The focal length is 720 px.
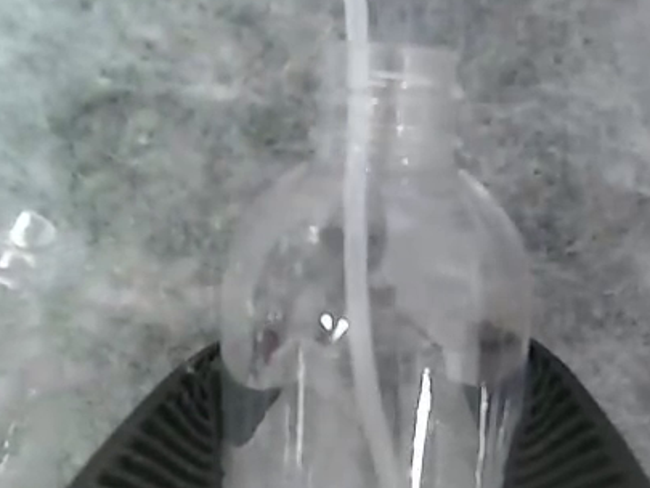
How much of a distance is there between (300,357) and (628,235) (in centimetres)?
6.0

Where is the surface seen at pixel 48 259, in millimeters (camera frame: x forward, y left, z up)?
(131, 47, -3)

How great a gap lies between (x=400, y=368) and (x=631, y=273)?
44 millimetres

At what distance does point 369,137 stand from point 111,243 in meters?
0.049

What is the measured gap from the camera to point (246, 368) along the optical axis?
120 mm

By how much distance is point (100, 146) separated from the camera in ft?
0.415

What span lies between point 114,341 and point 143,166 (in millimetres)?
31

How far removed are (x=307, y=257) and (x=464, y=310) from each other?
0.089ft

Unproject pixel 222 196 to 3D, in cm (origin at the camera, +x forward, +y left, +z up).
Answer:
(12.6, 1.7, 0.8)

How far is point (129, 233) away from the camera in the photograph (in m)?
0.129

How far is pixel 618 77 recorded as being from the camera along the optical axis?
0.382ft

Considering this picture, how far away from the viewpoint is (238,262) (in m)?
0.123

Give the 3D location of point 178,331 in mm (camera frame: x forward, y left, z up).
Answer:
(131, 25, -15)

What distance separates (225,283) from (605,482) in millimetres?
67

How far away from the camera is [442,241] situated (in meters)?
0.115

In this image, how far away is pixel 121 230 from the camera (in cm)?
12.9

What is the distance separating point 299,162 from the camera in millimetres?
118

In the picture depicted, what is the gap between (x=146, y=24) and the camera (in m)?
0.122
